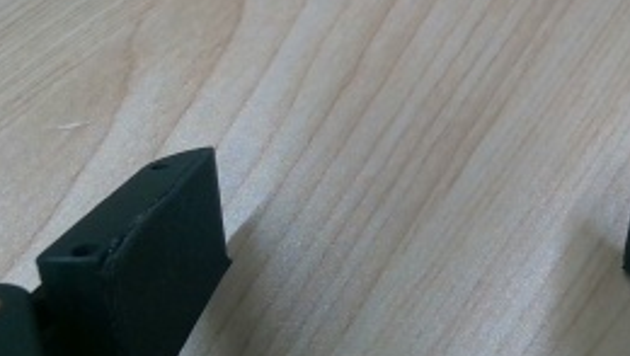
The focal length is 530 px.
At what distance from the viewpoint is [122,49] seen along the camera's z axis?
13.2cm

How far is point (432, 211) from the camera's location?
10.4cm

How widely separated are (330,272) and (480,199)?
3.4cm

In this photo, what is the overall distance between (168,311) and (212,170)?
0.079 ft

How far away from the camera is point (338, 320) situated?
0.098 metres

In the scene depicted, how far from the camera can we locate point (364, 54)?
0.123m

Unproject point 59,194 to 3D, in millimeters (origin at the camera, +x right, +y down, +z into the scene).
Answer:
(-52, 4, 117)

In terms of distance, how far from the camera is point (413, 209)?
0.345ft

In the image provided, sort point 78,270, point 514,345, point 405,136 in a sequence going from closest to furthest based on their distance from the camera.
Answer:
point 78,270
point 514,345
point 405,136

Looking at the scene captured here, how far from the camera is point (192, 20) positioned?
13.3 cm

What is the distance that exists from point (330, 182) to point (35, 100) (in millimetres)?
71

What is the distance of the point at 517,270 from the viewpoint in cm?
9.7

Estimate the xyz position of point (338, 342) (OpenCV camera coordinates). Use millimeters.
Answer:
(4, 30, 96)

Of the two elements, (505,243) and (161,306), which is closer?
(161,306)

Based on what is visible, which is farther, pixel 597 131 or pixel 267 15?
pixel 267 15

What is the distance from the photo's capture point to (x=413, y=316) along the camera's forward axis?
0.096 meters

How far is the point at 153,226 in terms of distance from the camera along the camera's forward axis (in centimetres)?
7.3

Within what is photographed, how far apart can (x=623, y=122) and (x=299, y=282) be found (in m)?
0.078

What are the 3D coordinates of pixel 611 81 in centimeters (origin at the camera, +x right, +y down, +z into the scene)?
(6.8, -2.2, 11.2)

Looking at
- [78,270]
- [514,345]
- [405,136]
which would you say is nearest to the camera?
[78,270]

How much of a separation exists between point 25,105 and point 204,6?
0.153 feet

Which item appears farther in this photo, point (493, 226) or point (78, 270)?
point (493, 226)

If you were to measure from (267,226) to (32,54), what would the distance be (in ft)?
0.243
